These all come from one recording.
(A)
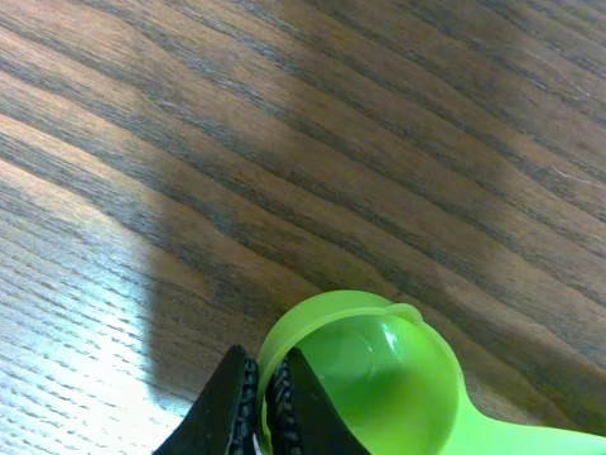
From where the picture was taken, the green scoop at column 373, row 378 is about 99mm away.
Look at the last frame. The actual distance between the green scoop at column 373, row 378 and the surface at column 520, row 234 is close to 58mm.
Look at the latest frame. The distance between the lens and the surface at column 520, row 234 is 117mm.
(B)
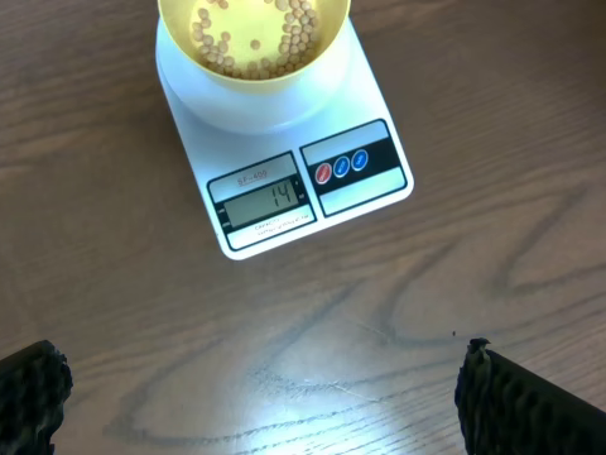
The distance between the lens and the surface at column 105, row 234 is 308mm.
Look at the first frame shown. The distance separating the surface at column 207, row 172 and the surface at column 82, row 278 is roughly 43mm.
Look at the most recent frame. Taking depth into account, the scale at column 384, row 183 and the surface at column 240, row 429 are 212mm apart.
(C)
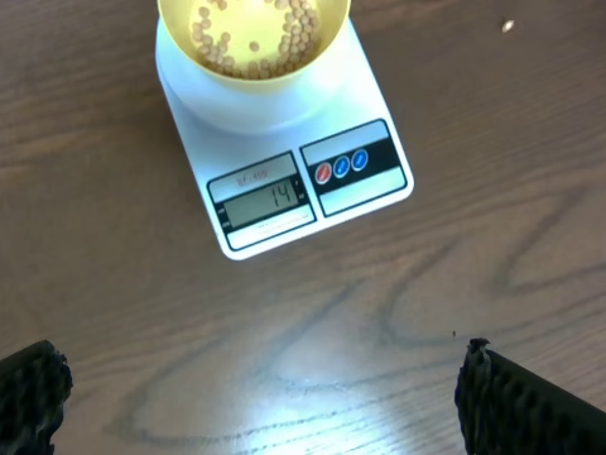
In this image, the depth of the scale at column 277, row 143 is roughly 302mm.
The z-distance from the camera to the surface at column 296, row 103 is 292mm.
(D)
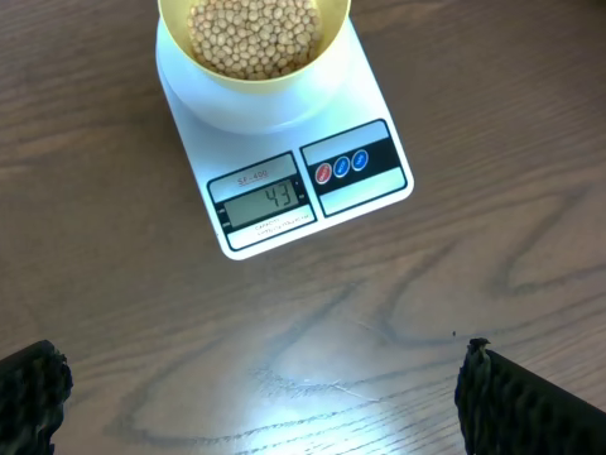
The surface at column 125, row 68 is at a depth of 323mm.
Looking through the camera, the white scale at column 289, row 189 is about 303mm away.
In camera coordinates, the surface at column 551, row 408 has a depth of 71mm.
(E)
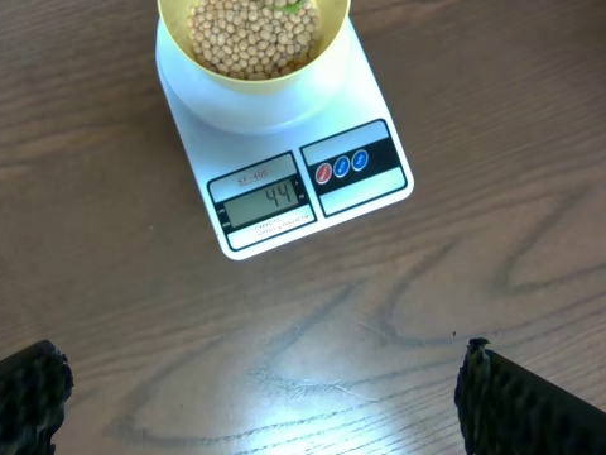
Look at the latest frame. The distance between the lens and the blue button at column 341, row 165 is 308mm.
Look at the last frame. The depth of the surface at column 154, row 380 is 298mm.
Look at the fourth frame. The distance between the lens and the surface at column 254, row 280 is 313mm.
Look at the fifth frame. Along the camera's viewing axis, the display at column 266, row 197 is 301mm out.
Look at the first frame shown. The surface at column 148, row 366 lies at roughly 107mm from the camera.
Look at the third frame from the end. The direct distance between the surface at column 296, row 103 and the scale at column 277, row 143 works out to 31mm.
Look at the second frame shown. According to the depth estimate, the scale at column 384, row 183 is 312mm from the camera.
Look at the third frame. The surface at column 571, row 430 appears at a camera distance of 67mm.
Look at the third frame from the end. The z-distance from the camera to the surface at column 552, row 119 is 346mm.
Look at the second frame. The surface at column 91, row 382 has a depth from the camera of 296mm.
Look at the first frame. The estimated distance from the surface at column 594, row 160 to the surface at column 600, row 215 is 15mm.
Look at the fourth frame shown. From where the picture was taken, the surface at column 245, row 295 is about 311mm away.
